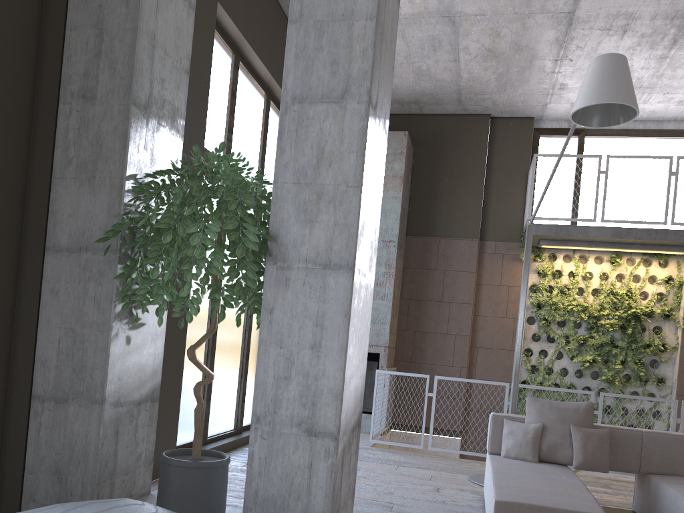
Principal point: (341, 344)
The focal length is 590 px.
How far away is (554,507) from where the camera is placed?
354 centimetres

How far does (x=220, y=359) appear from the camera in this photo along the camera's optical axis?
6512 mm

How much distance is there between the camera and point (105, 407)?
2.78 meters

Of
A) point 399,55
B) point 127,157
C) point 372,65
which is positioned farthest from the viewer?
point 399,55

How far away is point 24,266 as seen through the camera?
2.88m

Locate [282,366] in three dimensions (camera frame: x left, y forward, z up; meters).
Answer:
(0.26, 2.57, -0.09)

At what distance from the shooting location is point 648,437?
491 centimetres

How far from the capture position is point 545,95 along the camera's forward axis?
843cm

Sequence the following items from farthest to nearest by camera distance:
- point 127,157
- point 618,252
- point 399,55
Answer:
point 618,252 → point 399,55 → point 127,157

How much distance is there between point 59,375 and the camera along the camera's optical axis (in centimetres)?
282

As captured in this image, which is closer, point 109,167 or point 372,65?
point 372,65

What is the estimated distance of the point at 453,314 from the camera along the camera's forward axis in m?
9.26

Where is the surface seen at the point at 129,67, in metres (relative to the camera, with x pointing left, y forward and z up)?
(1.01, 2.77, 1.32)

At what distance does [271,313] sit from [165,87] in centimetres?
141

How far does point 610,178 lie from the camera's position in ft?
29.7

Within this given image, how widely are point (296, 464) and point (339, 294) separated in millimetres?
762

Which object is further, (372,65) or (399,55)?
(399,55)

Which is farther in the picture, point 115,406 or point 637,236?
point 637,236

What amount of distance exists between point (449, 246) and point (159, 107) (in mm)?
6836

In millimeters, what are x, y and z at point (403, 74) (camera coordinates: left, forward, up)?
(-853, 8178, 3774)

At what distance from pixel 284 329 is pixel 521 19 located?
5.87 m

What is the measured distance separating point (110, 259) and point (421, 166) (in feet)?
24.6

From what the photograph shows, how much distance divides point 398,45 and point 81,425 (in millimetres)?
6537
